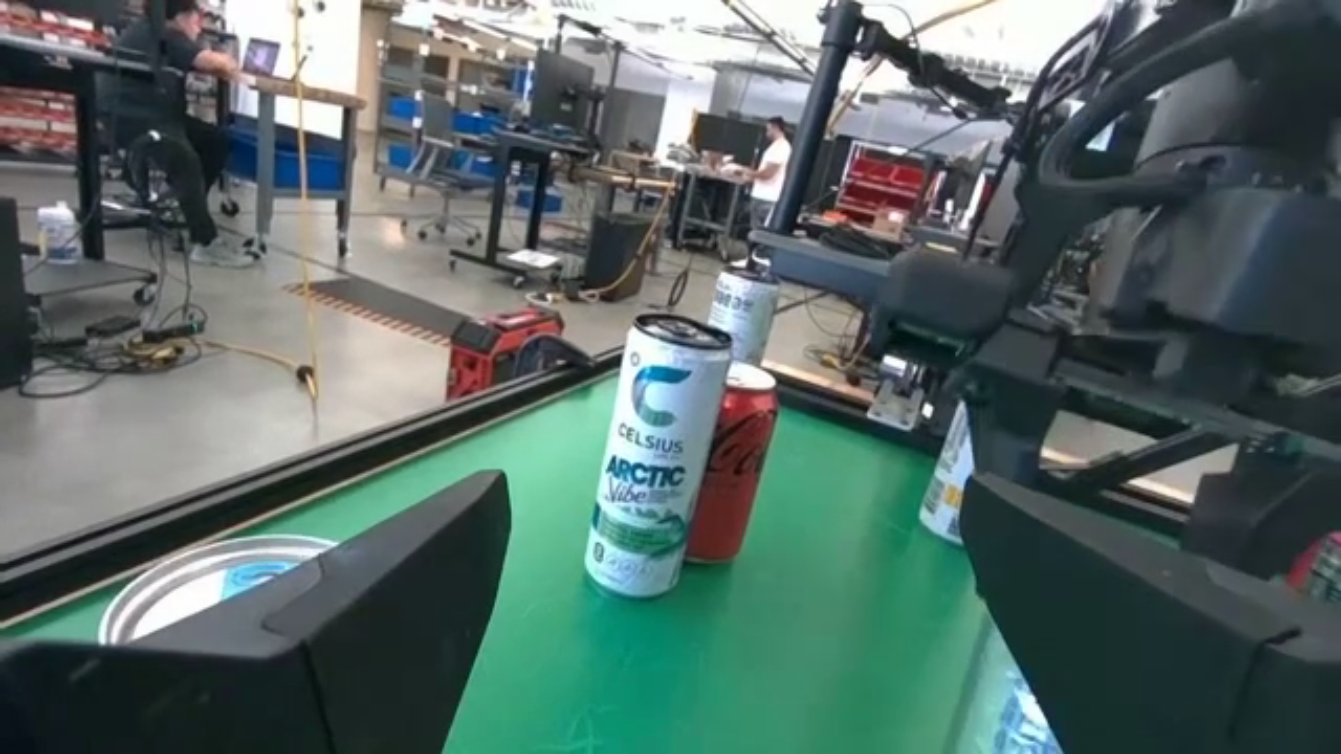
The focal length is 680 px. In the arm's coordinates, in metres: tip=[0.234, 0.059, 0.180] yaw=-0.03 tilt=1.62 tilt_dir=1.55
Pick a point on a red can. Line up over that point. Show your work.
Red can: pixel (746, 419)
Going straight down, the gripper lands: below the image
Gap right in the image ≈ 0.050 m
Gap up in the image ≈ 0.279 m
Image right, in the arm's axes = (cos(yaw), sin(yaw)) = (cos(-0.03), sin(-0.03)) = (1.000, -0.030)
Image up, in the arm's axes = (-sin(yaw), cos(yaw)) = (0.030, 1.000)
Move = gap right × image right + gap up × image up = 0.050 × (1.000, -0.030) + 0.279 × (0.030, 1.000) = (0.058, 0.278) m
Goal = tip + move = (0.234, 0.059) + (0.058, 0.278) = (0.292, 0.337) m
Distance to move = √(0.058² + 0.278²) = 0.284 m
Lined up to begin with (within 0.02 m)? 0.284 ≥ 0.02, so no
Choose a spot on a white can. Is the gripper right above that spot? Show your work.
White can: pixel (677, 348)
Going straight down, the gripper lands: below the image
Gap right in the image ≈ -0.002 m
Gap up in the image ≈ 0.226 m
Image right, in the arm's axes = (cos(yaw), sin(yaw)) = (cos(-0.03), sin(-0.03)) = (1.000, -0.030)
Image up, in the arm's axes = (-sin(yaw), cos(yaw)) = (0.030, 1.000)
Move = gap right × image right + gap up × image up = -0.002 × (1.000, -0.030) + 0.226 × (0.030, 1.000) = (0.005, 0.226) m
Goal = tip + move = (0.234, 0.059) + (0.005, 0.226) = (0.239, 0.285) m
Distance to move = √(0.005² + 0.226²) = 0.226 m
Lined up (within 0.02 m)? 0.226 ≥ 0.02, so no
